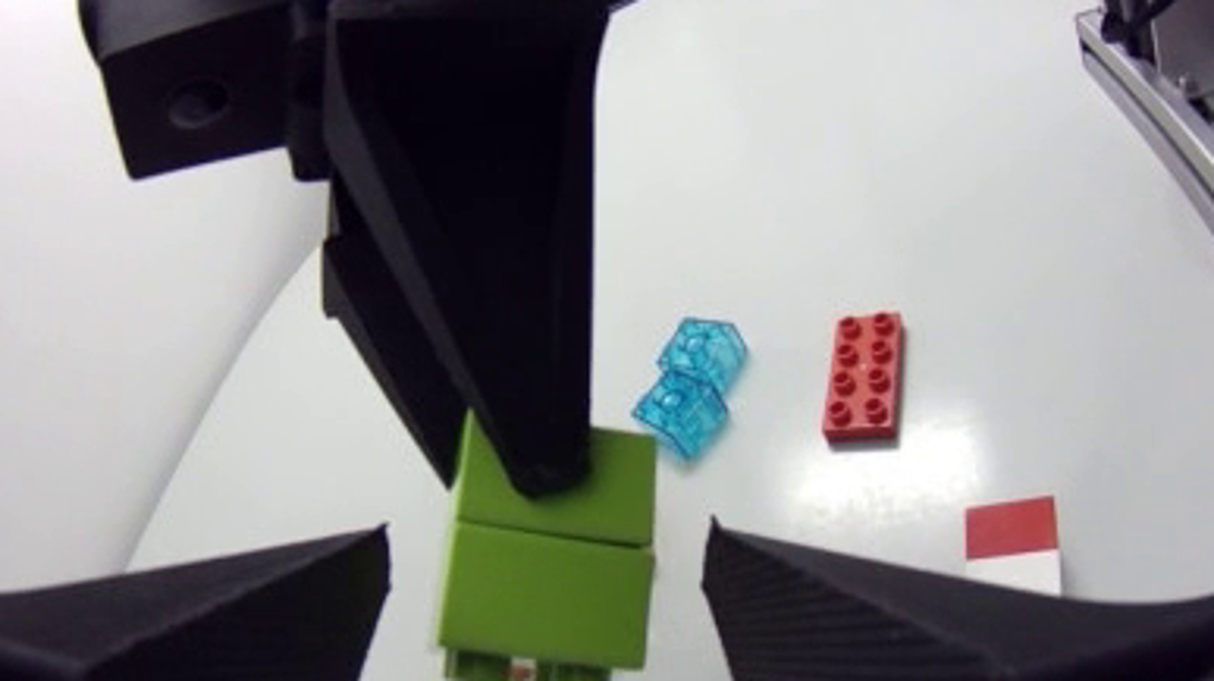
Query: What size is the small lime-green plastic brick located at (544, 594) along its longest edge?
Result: 30 millimeters.
